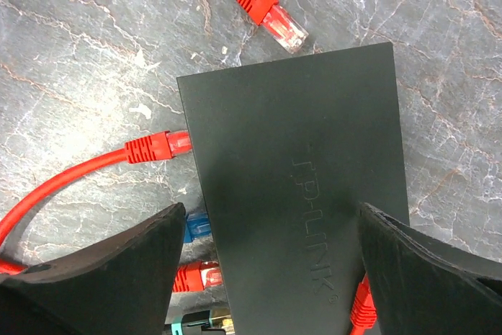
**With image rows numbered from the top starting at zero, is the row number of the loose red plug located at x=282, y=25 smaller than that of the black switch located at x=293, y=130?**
yes

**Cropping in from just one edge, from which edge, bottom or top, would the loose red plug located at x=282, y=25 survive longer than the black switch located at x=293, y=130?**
bottom

